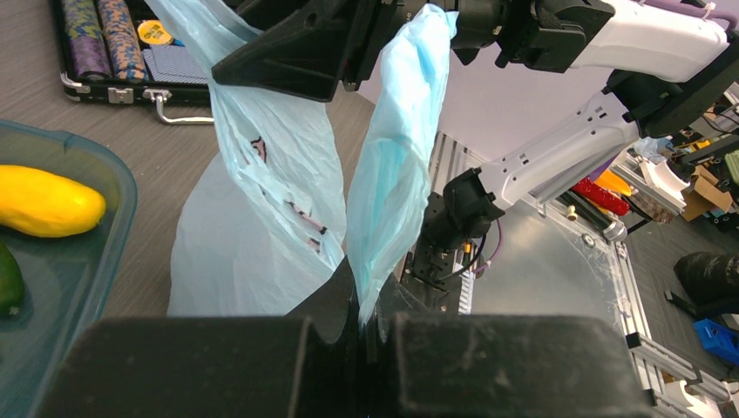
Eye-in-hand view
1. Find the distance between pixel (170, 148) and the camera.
Maybe 51.8 centimetres.
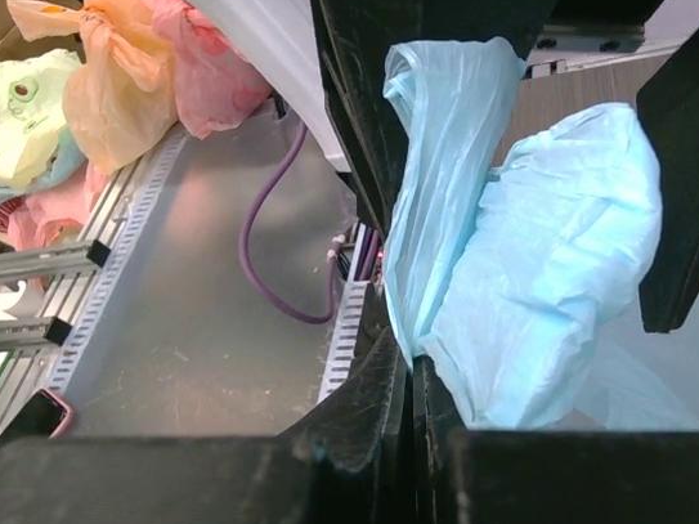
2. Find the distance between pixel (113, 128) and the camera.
Maybe 86.1 centimetres.
